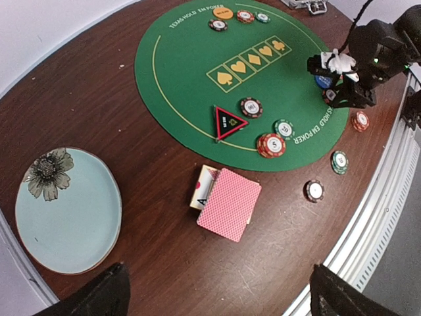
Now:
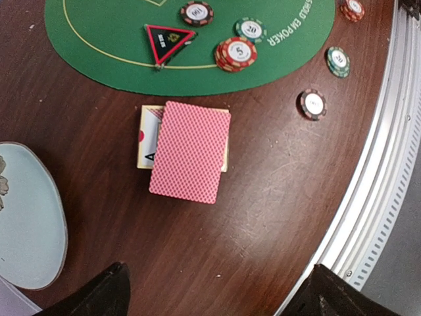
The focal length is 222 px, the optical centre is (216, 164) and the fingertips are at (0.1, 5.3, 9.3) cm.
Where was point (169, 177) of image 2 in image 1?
[213, 217]
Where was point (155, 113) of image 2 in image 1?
[211, 173]
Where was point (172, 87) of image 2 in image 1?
[224, 157]
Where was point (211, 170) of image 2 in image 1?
[241, 220]
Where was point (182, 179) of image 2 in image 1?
[221, 221]
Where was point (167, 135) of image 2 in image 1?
[218, 190]
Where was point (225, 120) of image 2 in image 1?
[257, 190]
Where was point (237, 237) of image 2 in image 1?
[243, 272]
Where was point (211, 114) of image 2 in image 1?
[249, 184]
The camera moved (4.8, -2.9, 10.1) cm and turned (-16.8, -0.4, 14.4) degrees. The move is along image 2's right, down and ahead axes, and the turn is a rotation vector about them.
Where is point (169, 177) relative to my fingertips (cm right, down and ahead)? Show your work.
Match in image 1: (213, 217)
Lens distortion: small
Corrected for the turn = (213, 217) rotated by (16.8, 0.4, -14.4) degrees = (219, 151)
Parallax in x = 219 - 169 = 50 px
Pixels from centre = 219 - 216 = 3 px
Depth = (focal length * move right - pixels from centre * move ahead) / parallax = (222 * 4.8 - 3 * 10.1) / 50 = (1065.6 - 30.3) / 50 = 1035.3 / 50 = 20.7 cm
Right of the camera = (x - centre x) * depth / focal length = (169 - 216) * 20.7 / 222 = -4.4 cm
Down from the camera = (y - centre y) * depth / focal length = (177 - 164) * 20.7 / 222 = 1.2 cm
Offset = (right, down, depth) - fingertips = (-4.4, 1.2, 20.7) - (0.1, 5.3, 9.3) = (-4.5, -4.1, 11.4) cm
Would closing now pinch that exact spot? no
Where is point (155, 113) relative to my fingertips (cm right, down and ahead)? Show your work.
Match in image 1: (211, 173)
Lens distortion: small
Corrected for the turn = (211, 173) rotated by (16.8, 0.4, -14.4) degrees = (207, 108)
Parallax in x = 207 - 155 = 52 px
Pixels from centre = 207 - 216 = -9 px
Depth = (focal length * move right - pixels from centre * move ahead) / parallax = (222 * 4.8 - (-9) * 10.1) / 52 = (1065.6 - (-90.9)) / 52 = 1156.5 / 52 = 22.2 cm
Right of the camera ≈ -6.4 cm
Down from the camera ≈ -5.4 cm
Offset = (right, down, depth) - fingertips = (-6.4, -5.4, 22.2) - (0.1, 5.3, 9.3) = (-6.5, -10.7, 12.9) cm
Would closing now pinch that exact spot? no
